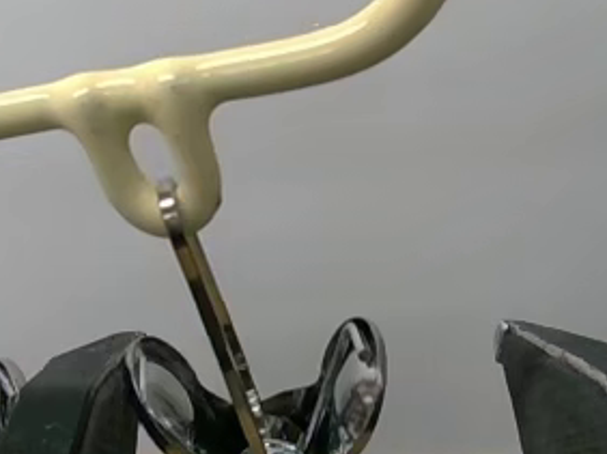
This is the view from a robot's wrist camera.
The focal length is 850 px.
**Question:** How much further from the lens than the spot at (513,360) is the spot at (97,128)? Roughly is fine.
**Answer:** 37mm

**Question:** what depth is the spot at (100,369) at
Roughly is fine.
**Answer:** 87mm

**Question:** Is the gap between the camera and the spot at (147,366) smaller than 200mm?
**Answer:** yes

